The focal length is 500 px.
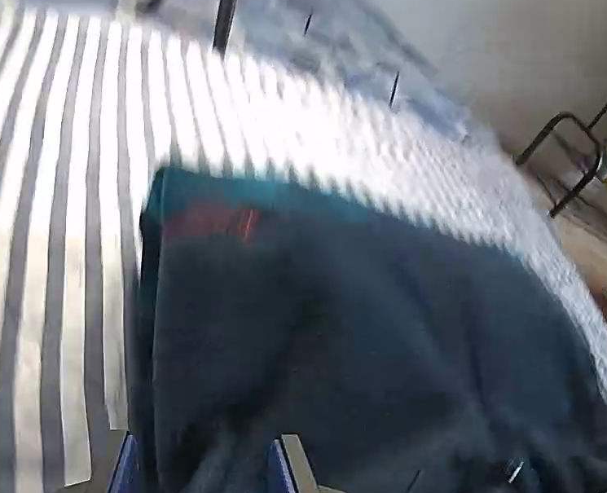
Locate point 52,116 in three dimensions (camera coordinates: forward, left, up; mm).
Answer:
(349, 188, 107)

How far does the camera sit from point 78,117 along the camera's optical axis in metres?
0.36

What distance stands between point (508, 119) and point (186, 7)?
6.392 ft

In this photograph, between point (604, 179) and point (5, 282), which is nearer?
point (5, 282)

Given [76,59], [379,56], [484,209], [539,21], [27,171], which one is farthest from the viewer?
[539,21]

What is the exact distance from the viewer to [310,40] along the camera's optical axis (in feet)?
2.60

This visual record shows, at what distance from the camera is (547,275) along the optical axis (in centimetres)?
62.8

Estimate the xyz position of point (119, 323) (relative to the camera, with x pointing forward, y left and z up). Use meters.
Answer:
(0.261, 0.101, -0.042)

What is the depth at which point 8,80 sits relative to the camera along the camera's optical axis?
353 mm

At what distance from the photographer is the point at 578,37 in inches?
74.99

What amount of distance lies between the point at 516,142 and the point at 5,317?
249.6cm

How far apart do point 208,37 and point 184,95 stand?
7.63 inches

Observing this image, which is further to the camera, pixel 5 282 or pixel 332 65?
pixel 332 65

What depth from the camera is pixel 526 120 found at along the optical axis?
7.319ft

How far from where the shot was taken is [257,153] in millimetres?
444

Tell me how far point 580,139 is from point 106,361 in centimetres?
226.3

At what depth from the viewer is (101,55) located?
44.3 cm
